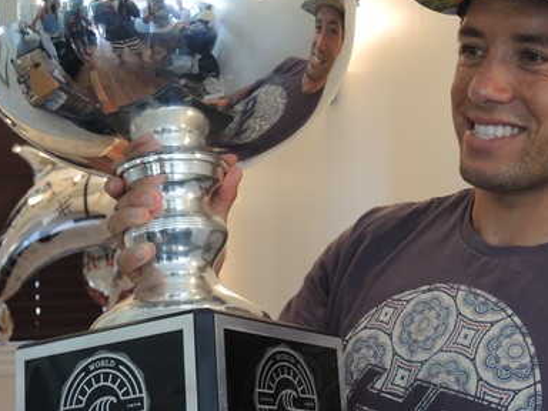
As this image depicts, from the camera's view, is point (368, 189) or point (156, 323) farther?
point (368, 189)

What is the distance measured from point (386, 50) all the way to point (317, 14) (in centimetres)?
124

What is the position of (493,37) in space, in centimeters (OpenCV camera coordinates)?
(20, -15, 98)

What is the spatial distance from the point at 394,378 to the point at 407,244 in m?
0.16

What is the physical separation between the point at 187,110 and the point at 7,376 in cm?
290

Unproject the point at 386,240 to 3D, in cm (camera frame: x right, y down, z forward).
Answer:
(12, 4, 110)

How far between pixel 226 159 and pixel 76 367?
249 millimetres

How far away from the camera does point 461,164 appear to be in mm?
978

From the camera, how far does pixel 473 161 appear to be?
3.19 feet

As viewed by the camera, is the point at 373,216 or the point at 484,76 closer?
the point at 484,76

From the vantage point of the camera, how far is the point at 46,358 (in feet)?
2.64

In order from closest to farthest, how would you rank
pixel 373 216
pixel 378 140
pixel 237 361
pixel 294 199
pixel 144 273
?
pixel 237 361
pixel 144 273
pixel 373 216
pixel 378 140
pixel 294 199

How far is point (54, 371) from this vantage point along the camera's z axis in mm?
797

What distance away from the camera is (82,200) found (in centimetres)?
246

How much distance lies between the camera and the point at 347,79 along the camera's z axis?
2445 millimetres

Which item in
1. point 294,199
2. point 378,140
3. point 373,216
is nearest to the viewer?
point 373,216

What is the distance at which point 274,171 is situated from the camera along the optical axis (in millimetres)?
3119

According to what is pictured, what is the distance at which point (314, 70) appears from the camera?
952 mm

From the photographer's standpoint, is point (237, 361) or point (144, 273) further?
point (144, 273)

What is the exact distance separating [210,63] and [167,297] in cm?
19

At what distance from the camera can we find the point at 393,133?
2069 mm

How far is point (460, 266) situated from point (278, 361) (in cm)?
28

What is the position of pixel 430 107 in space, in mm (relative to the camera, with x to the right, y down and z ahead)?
(275, -172, 1878)
